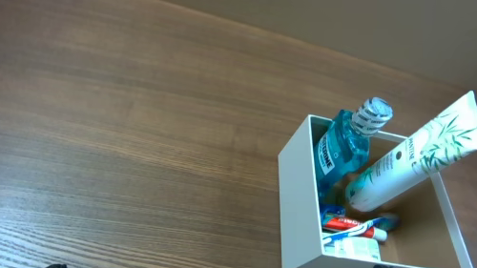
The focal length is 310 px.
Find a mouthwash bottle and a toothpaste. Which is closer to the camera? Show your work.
Mouthwash bottle: pixel (342, 146), depth ≈ 35.9 cm
Toothpaste: pixel (450, 136), depth ≈ 29.9 cm
Comparison: 29.9 < 35.9
Closer to the camera: toothpaste
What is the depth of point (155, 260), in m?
0.361
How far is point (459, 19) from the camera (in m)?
0.589
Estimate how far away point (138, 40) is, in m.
0.543
